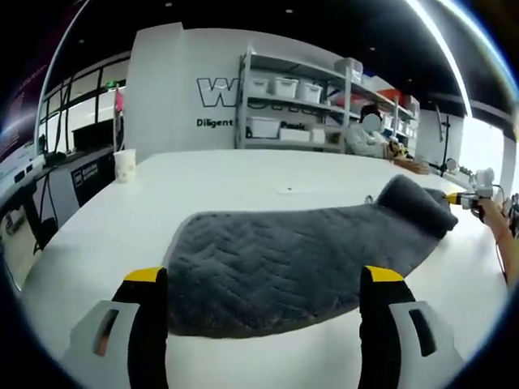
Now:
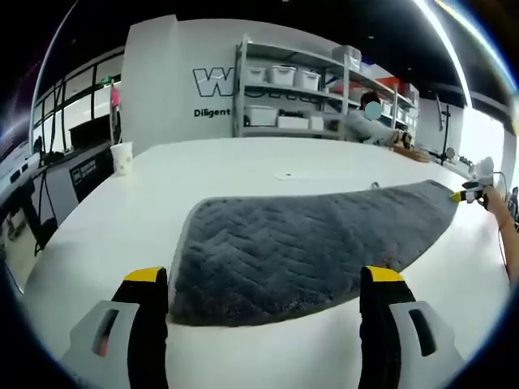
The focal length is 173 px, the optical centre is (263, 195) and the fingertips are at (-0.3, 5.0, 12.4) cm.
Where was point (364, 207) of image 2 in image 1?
[356, 222]
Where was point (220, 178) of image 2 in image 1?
[219, 191]
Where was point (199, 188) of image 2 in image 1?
[199, 200]
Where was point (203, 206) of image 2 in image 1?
[193, 220]
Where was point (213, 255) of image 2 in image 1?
[200, 266]
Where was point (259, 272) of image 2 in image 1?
[244, 288]
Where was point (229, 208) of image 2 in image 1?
[218, 223]
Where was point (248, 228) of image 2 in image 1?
[235, 244]
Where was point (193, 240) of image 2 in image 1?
[181, 252]
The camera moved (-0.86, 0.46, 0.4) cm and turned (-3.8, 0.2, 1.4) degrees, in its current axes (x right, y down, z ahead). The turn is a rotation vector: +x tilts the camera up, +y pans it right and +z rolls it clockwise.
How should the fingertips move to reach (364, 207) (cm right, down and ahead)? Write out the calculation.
In image 1: (356, 222)
Lens distortion: too large to triangulate
Depth by eye ≈ 23.3 cm
Right of the camera ≈ 15.7 cm
Down from the camera ≈ 2.0 cm
Offset = (right, down, depth) − fingertips = (15.7, 2.0, 23.3) − (-0.3, 5.0, 12.4) = (16.0, -3.0, 10.9) cm
Would the fingertips close on that exact spot? no
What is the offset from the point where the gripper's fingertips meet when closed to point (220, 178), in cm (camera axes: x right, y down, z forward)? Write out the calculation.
In image 1: (219, 191)
Lens distortion: small
With the camera's turn undone = (219, 191) rotated by (3.8, -0.2, -1.4) degrees = (218, 181)
Shift in y = 181 − 178 = 3 px, too small to triangulate
Depth by eye ≈ 34.2 cm
Right of the camera ≈ -8.7 cm
Down from the camera ≈ -3.3 cm
Offset = (right, down, depth) − fingertips = (-8.7, -3.3, 34.2) − (-0.3, 5.0, 12.4) = (-8.4, -8.3, 21.8) cm
Would the fingertips close on that exact spot? no
